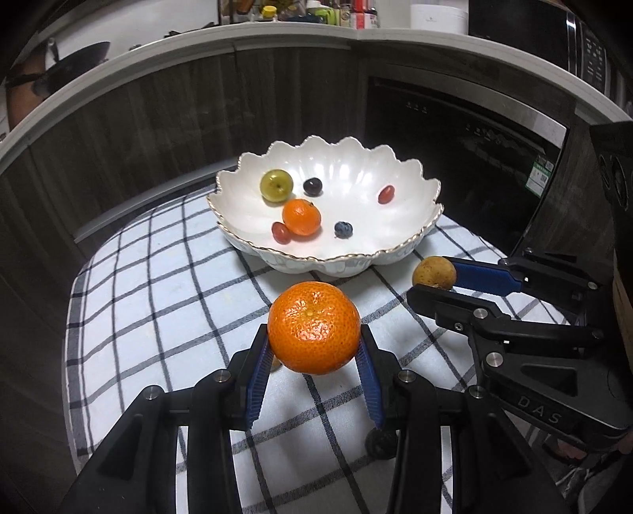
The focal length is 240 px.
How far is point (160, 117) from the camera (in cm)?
41.5
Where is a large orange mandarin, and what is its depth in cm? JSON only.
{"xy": [313, 320], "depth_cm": 9.9}
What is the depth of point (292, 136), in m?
0.656
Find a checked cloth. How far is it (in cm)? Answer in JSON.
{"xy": [165, 300], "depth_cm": 23.7}
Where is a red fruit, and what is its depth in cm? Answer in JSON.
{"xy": [280, 231], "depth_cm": 27.9}
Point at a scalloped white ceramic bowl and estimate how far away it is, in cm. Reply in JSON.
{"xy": [352, 174], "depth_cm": 36.9}
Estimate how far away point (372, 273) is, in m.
0.262
